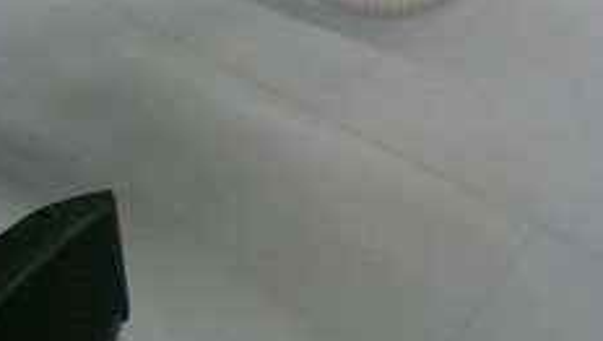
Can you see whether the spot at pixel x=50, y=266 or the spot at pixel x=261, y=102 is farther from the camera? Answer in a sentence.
The spot at pixel x=261, y=102 is deeper.
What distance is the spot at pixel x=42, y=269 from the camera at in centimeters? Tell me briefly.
7.1 cm from the camera.
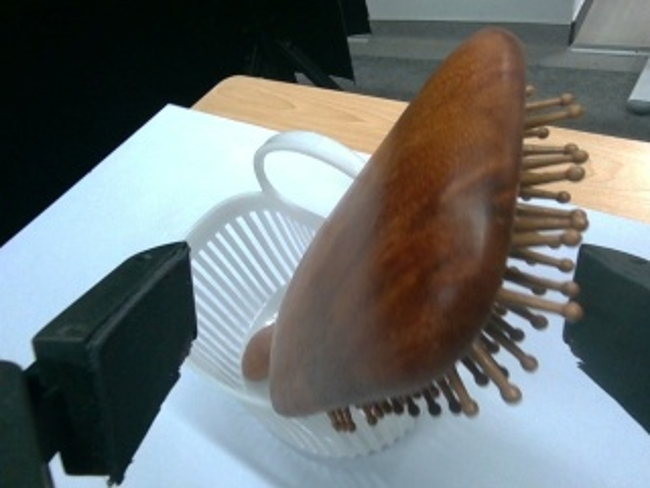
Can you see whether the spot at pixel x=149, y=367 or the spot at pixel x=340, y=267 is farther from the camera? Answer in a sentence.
The spot at pixel x=340, y=267 is deeper.
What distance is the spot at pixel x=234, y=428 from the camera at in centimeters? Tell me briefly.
26.3 cm from the camera.
